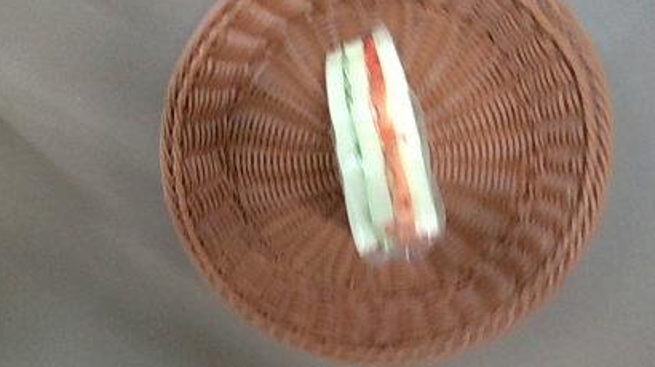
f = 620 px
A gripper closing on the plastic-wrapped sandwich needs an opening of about two inches.
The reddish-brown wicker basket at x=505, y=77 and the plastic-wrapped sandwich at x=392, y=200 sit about six inches from each other.
